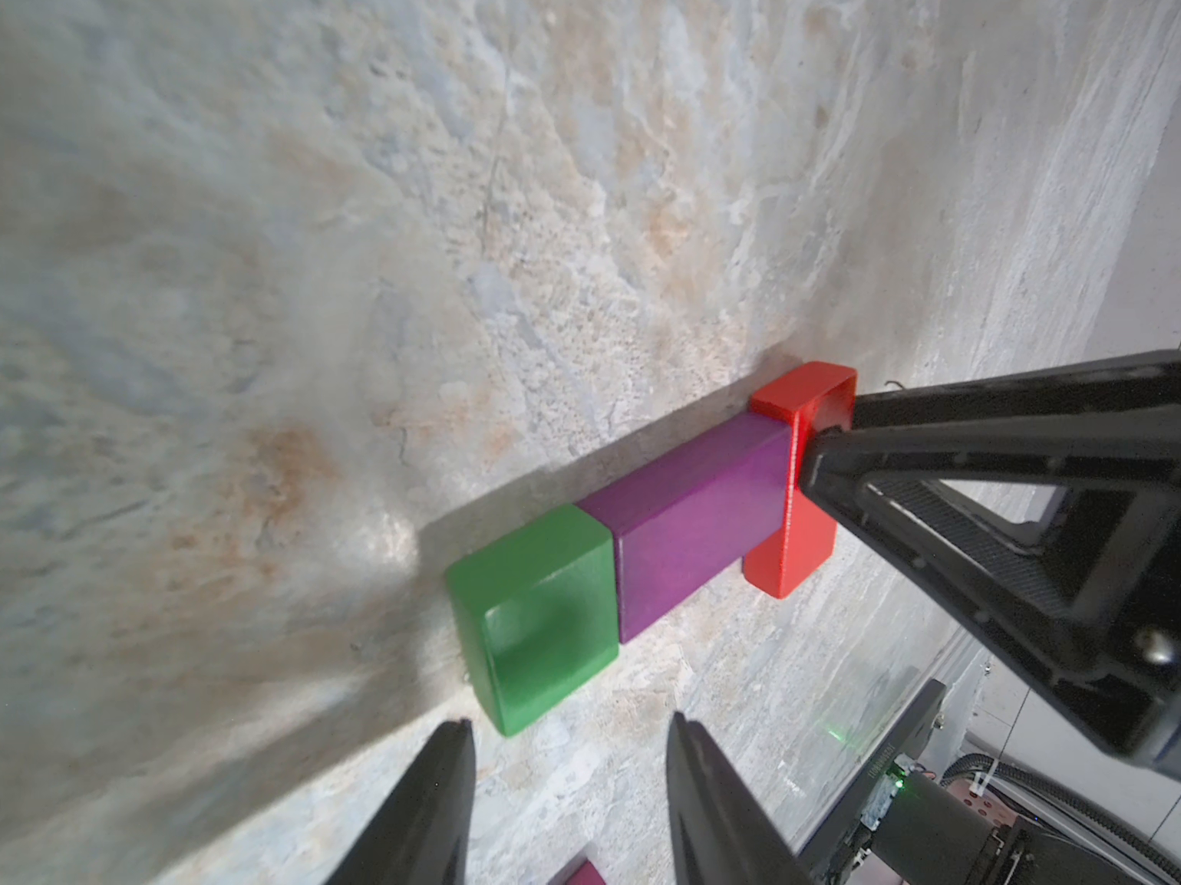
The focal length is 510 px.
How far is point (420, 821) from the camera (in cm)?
6.7
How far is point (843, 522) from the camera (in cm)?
13.1
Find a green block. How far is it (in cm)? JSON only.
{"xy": [535, 586], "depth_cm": 8.6}
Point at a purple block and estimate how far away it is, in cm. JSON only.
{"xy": [694, 509], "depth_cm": 10.6}
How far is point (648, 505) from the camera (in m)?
0.102
